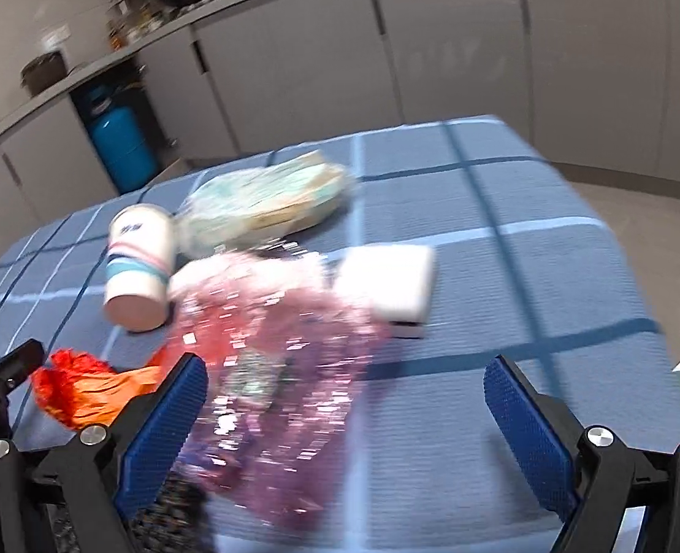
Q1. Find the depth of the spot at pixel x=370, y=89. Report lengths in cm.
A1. 113.9 centimeters.

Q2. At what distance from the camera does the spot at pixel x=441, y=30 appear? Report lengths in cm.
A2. 88.8 centimeters.

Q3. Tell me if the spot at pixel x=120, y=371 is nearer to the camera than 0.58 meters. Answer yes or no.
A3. Yes.

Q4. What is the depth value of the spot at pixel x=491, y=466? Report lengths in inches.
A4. 5.9 inches.

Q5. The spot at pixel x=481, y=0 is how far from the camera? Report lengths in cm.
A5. 76.6 centimeters.

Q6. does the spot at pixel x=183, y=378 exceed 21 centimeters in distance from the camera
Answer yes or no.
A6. No.

